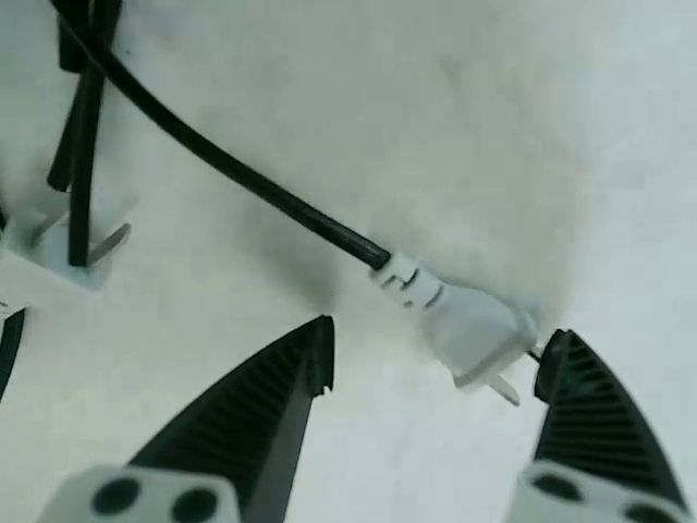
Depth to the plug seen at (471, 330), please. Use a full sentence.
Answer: Measured from the camera, the plug seen at (471, 330) is 12 centimetres away.
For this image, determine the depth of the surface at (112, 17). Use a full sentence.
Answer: The distance from the camera to the surface at (112, 17) is 9 centimetres.
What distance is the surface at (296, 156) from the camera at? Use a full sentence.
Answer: The surface at (296, 156) appears at a camera distance of 11 centimetres.
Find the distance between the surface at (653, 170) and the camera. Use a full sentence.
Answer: The surface at (653, 170) has a depth from the camera of 11 centimetres.
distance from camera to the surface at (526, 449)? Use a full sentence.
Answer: Relative to the camera, the surface at (526, 449) sits at a depth of 14 centimetres.
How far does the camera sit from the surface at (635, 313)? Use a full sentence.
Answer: The distance from the camera to the surface at (635, 313) is 12 centimetres.
